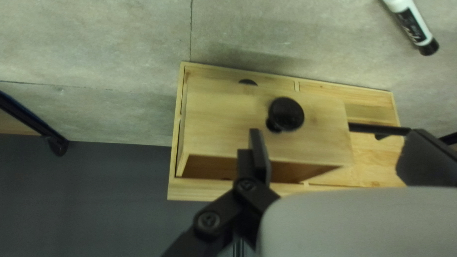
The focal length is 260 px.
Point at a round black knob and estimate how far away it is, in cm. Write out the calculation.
Location: (286, 115)
Edge pixels: (268, 114), (304, 114)
Size in pixels = 304 - 268 = 36 px
Physical size ≈ 3.1 cm
Depth = focal length × physical size / size in pixels = 260 × 3.1 / 36 = 22.4 cm
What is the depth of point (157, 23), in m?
0.276
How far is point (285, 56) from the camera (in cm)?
32.8
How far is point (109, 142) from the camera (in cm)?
68.7
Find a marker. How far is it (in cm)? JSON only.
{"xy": [403, 12], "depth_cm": 23.6}
